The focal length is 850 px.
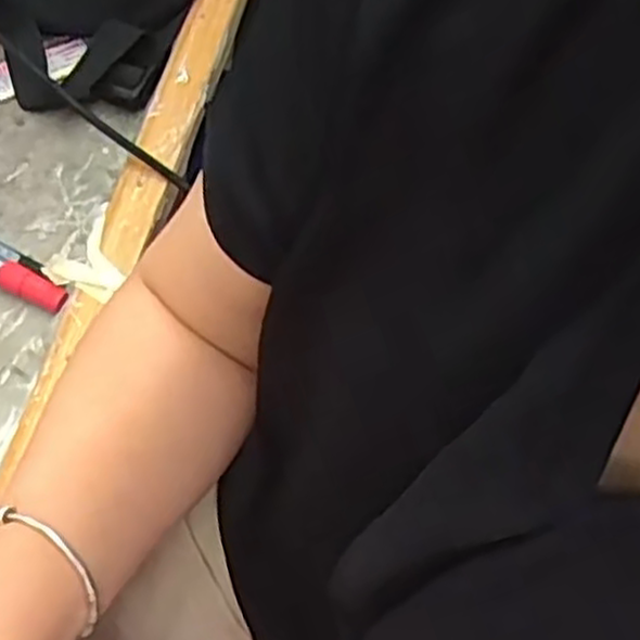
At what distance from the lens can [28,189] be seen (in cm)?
50.3

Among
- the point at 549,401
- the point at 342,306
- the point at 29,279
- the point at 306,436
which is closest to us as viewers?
the point at 549,401

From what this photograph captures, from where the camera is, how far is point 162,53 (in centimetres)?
54.5

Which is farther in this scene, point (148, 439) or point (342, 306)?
point (148, 439)

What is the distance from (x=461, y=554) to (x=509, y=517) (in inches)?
0.94

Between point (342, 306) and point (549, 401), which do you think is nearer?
point (549, 401)

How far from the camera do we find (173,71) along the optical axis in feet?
1.77

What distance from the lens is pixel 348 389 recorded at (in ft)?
0.97

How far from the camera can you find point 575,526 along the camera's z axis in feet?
0.80

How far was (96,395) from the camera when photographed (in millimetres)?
338

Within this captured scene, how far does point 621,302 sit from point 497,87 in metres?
0.06

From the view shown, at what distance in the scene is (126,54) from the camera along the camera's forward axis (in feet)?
1.74

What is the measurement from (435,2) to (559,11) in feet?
0.10

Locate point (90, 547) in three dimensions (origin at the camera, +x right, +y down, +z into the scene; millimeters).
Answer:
(-91, 90, 322)

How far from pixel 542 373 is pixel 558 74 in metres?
0.07

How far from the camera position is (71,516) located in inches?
12.49

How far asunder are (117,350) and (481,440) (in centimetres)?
16.7

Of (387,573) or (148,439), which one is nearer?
(387,573)

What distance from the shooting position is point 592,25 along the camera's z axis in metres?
0.21

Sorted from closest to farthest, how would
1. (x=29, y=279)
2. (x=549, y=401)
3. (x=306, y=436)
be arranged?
(x=549, y=401) → (x=306, y=436) → (x=29, y=279)

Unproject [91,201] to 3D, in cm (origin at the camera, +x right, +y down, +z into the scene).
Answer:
(-14.0, -7.2, 50.9)

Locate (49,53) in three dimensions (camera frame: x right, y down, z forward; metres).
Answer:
(-0.183, -0.178, 0.561)

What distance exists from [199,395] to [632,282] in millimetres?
196
